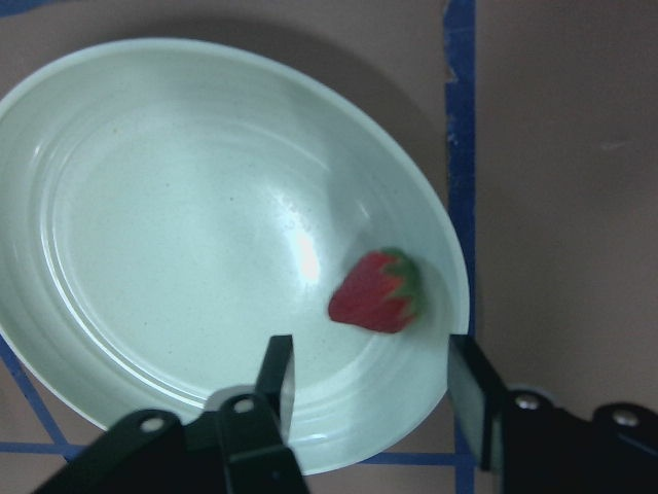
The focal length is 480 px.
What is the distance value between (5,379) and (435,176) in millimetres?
257

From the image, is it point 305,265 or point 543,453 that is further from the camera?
point 305,265

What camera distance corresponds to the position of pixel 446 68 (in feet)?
0.504

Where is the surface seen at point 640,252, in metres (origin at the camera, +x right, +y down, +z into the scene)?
(0.112, 0.003, 0.178)

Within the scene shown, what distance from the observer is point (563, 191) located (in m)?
0.170

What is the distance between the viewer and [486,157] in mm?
167

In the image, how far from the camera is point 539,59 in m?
0.149

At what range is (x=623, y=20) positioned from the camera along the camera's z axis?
141 millimetres

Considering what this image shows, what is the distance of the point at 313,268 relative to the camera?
0.193 m

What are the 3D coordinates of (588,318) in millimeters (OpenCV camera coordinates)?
(102, 30, 195)

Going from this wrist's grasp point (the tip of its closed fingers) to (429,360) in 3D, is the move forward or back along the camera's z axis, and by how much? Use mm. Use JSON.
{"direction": "forward", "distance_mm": 33}

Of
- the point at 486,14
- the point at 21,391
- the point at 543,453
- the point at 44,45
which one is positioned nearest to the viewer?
the point at 543,453

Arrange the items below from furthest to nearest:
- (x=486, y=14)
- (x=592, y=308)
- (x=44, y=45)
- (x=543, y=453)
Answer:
(x=592, y=308)
(x=44, y=45)
(x=486, y=14)
(x=543, y=453)

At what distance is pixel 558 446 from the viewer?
8.5cm

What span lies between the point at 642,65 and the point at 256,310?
0.165 meters

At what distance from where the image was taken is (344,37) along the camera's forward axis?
153 millimetres

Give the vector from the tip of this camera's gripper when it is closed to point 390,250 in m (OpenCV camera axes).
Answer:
(0.008, -0.037, 0.021)

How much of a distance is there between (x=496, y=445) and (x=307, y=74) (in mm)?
123

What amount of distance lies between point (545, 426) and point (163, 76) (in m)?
0.147

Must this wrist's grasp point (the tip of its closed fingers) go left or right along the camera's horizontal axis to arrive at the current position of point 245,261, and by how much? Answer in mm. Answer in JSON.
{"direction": "left", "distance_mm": 49}

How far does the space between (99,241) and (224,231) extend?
5.5cm

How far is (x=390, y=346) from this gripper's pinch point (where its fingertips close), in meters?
0.043

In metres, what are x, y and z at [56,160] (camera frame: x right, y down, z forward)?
(-0.105, -0.032, 0.179)

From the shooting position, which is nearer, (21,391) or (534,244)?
(534,244)

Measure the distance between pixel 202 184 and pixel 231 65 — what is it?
0.162ft

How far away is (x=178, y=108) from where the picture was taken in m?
0.164

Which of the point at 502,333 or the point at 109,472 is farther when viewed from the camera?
the point at 502,333
